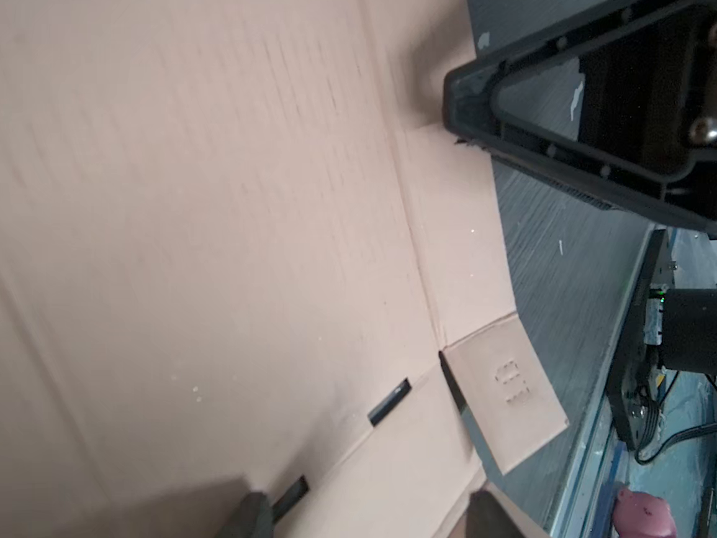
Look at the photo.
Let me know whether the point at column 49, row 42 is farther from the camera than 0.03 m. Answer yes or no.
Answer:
Yes
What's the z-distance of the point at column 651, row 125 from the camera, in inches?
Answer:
I'd say 4.6 in.
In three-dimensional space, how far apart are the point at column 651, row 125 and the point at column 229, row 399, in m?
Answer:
It comes to 0.131 m.
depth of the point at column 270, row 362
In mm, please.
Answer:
Depth: 99 mm.
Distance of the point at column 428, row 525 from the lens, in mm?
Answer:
Somewhere near 149 mm.
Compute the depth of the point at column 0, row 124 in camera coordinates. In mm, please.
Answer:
63 mm from the camera.
